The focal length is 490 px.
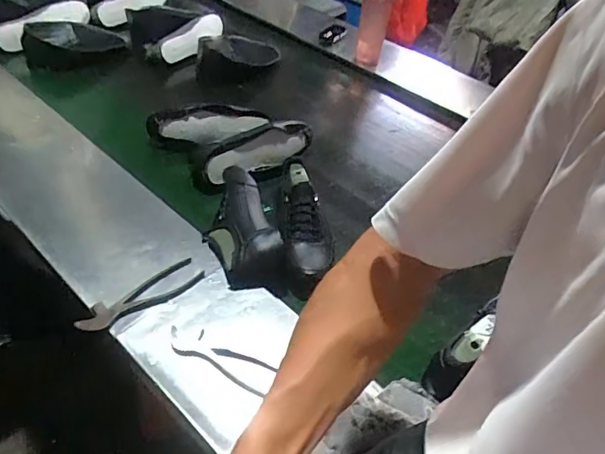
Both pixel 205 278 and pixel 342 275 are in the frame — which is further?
pixel 205 278

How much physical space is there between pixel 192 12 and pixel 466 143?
154.9 centimetres

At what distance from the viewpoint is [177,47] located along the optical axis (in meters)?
1.372

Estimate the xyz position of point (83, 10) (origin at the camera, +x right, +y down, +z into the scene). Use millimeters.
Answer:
(-652, -646, 1459)

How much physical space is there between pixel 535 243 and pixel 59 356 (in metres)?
1.150

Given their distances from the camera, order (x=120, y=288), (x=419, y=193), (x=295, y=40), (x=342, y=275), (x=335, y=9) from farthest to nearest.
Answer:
(x=335, y=9) → (x=295, y=40) → (x=120, y=288) → (x=342, y=275) → (x=419, y=193)

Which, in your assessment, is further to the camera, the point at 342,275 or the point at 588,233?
the point at 342,275

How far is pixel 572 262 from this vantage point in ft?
0.915

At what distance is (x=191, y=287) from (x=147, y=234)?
0.151 m

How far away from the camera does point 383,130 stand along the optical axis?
1266 millimetres

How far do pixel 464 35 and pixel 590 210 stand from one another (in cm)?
181.3

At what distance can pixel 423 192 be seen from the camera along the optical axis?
35.3cm

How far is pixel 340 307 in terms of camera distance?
0.391 metres

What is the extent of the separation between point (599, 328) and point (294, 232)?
628 millimetres

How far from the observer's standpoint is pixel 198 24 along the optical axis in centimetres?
143.8

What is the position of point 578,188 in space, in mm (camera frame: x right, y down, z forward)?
(153, -21, 271)

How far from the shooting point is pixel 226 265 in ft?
2.644

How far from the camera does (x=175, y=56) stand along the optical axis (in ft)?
4.585

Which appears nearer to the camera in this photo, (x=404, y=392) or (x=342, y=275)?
(x=342, y=275)

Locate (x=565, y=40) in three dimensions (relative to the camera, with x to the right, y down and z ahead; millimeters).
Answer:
(149, -106, 277)

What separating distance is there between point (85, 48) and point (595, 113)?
139.5cm

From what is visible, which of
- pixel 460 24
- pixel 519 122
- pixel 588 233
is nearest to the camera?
pixel 588 233

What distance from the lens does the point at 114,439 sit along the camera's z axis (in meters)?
1.314
